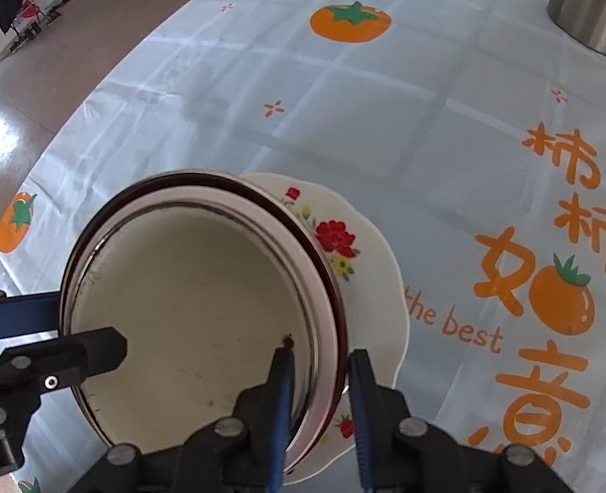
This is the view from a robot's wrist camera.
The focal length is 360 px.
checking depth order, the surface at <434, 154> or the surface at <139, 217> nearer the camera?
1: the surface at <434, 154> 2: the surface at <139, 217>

2: the surface at <139, 217>

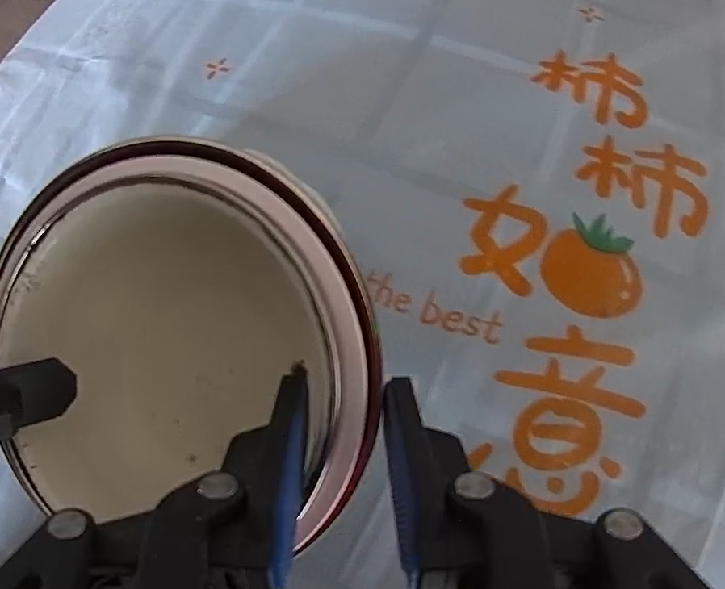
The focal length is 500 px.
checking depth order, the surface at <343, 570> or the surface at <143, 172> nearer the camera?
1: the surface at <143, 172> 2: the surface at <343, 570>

1: the surface at <143, 172>

